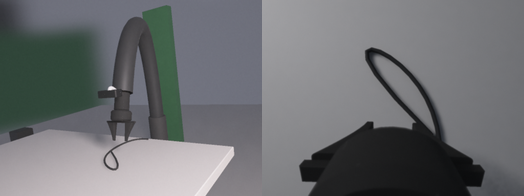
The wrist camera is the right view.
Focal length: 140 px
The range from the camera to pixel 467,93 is 0.197 m.
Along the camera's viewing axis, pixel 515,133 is 0.194 m out.
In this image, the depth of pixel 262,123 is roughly 0.195 m.
